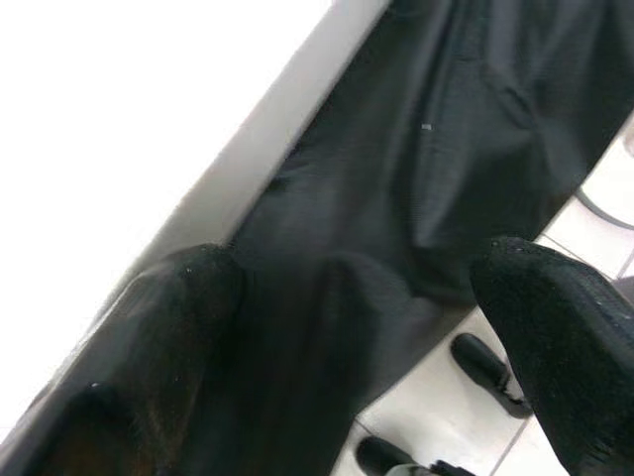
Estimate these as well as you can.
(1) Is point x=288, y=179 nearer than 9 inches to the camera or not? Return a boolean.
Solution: True
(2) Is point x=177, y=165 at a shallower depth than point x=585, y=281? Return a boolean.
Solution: False
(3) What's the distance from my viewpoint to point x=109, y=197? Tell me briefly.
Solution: The depth is 3.5 inches.
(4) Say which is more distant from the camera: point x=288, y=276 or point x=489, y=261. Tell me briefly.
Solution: That's point x=288, y=276.
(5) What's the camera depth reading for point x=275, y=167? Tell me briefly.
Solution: Maybe 4.4 inches.
